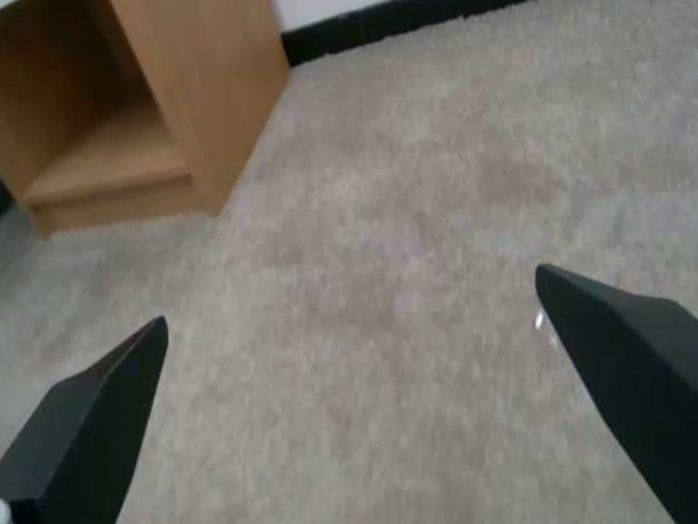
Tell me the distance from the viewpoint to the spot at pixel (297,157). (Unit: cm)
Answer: around 62.6 cm
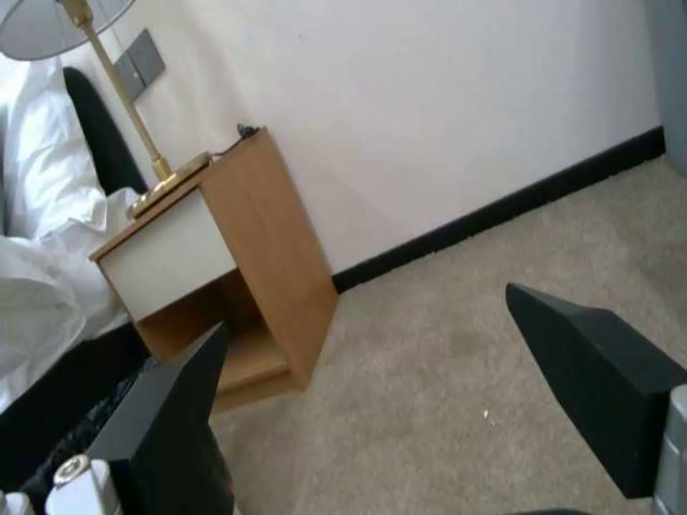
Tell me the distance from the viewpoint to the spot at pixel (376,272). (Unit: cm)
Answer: around 99.8 cm
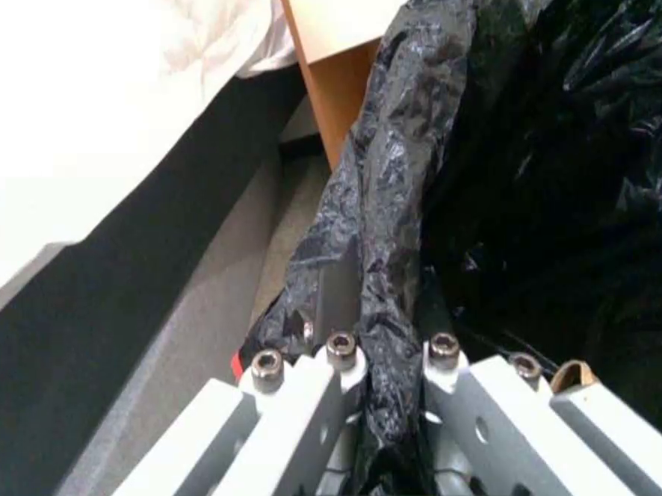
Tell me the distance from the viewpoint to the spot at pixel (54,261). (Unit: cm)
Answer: around 30.1 cm
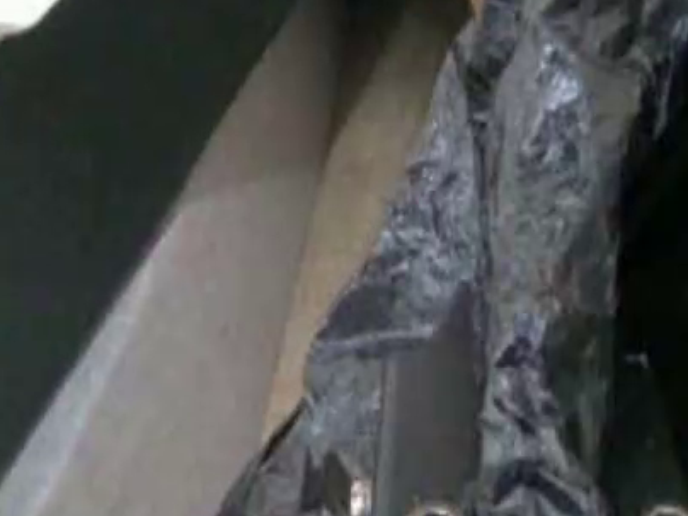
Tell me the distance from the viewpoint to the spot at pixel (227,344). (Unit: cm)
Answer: around 57.5 cm
